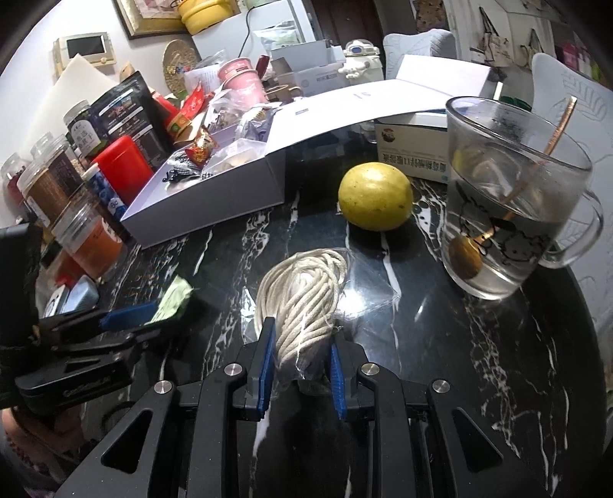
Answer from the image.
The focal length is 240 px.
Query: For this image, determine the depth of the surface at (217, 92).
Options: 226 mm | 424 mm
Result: 424 mm
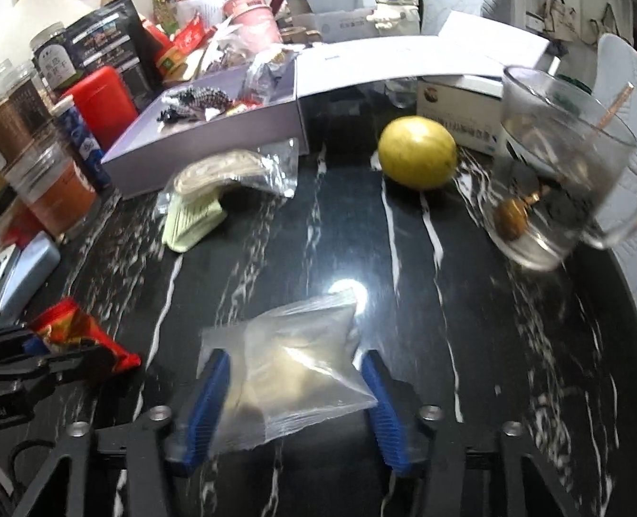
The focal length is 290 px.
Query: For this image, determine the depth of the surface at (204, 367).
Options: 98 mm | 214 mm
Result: 98 mm
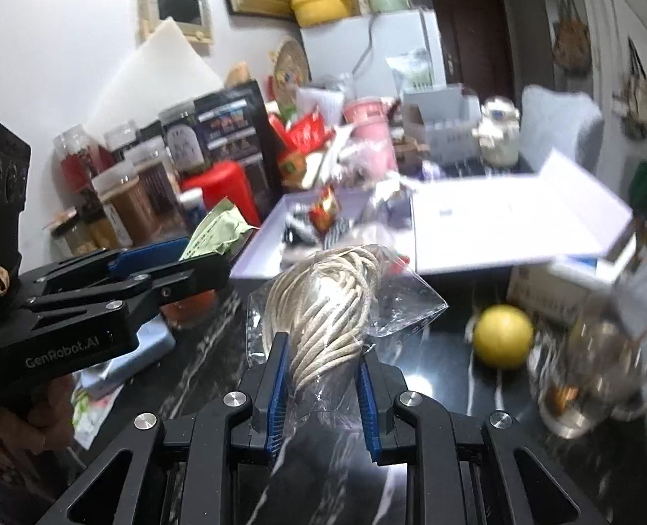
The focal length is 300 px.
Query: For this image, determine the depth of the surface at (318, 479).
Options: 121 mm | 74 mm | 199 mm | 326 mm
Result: 199 mm
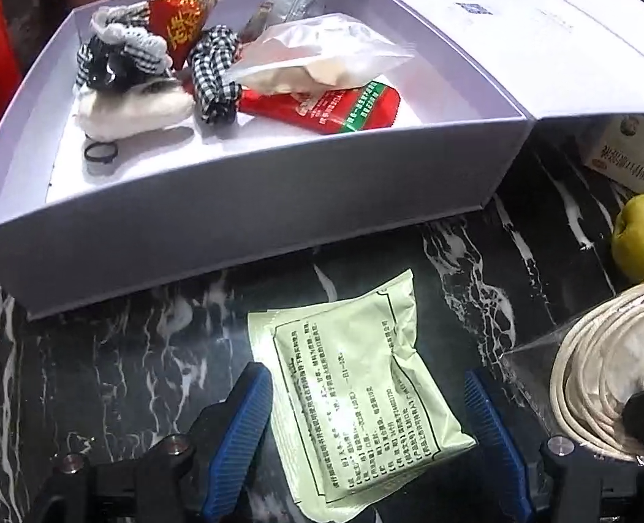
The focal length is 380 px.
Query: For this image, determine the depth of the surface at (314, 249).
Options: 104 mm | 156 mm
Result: 156 mm
